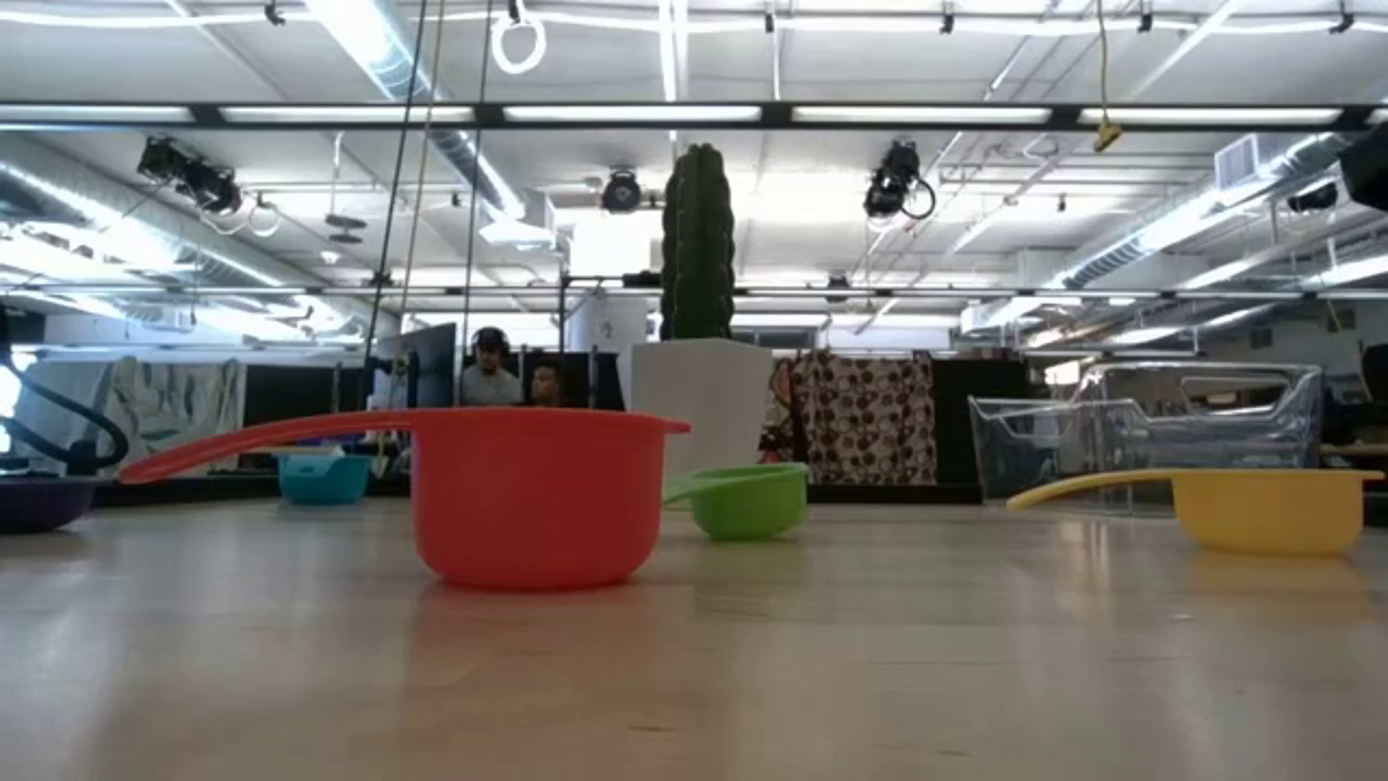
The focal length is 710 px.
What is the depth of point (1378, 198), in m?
0.187
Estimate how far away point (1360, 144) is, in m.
0.193
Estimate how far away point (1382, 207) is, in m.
0.189
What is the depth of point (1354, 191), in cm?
19.2
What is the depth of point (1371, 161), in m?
0.188
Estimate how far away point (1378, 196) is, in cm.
18.7
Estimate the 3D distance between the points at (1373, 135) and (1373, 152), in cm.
0.5
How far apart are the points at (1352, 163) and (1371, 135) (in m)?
0.008
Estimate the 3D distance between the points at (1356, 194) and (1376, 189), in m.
0.005
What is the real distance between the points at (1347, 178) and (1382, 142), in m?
0.012
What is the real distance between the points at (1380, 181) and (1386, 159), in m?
0.006
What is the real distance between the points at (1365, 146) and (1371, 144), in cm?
0.2
